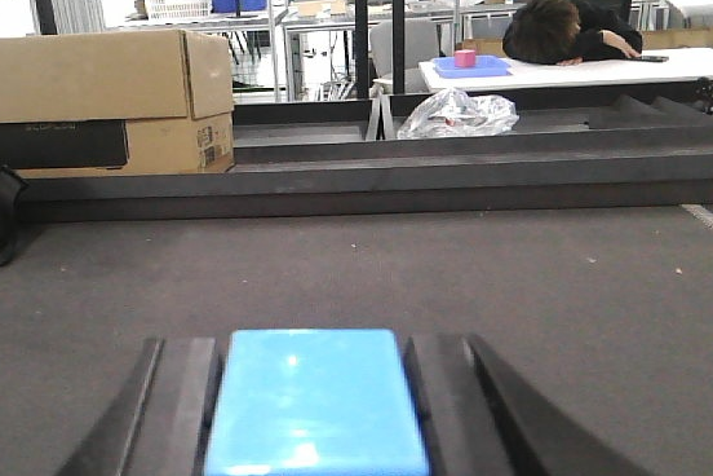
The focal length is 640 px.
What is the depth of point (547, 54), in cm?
219.8
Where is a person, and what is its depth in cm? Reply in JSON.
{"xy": [568, 30], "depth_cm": 216.8}
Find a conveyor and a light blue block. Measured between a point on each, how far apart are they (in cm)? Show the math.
Conveyor: pixel (413, 282), depth: about 76.3 cm
Light blue block: pixel (317, 418), depth: about 8.9 cm
Difference in the image plane: about 13.8 cm
Depth difference = 76.3 - 8.9 = 67.4 cm
Straight-line distance = sqrt(difference in the image plane^2 + depth difference^2) = sqrt(13.8^2 + 67.4^2) = 68.8 cm
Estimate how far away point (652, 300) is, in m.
0.69
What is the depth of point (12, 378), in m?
0.64
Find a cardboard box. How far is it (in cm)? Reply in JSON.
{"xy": [65, 101], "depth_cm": 97.7}
